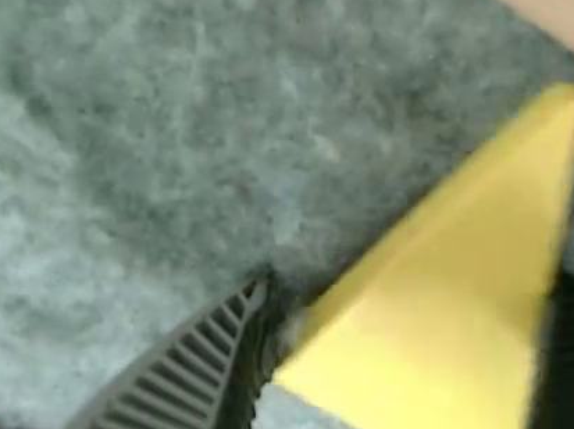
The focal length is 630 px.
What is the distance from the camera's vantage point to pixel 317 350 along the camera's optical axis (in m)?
0.116

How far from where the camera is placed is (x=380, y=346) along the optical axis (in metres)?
0.116

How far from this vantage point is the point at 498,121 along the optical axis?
0.332 ft

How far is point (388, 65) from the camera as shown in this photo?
0.096 m

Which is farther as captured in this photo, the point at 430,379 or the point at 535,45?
the point at 430,379

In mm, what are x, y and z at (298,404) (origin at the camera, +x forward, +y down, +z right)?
(131, 40, 2)

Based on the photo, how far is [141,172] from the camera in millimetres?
103

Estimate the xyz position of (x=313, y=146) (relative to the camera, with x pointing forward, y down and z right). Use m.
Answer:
(0.102, -0.011, 0.004)

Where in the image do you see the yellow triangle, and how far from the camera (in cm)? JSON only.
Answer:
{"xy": [452, 333], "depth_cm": 11.5}

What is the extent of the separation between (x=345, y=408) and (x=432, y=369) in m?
0.019

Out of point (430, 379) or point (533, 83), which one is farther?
point (430, 379)

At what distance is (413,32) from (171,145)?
0.042 m

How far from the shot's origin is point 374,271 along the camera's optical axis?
10.9 centimetres

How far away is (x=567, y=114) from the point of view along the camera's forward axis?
0.094 metres

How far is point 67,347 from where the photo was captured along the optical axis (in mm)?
120

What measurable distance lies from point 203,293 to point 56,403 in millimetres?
39
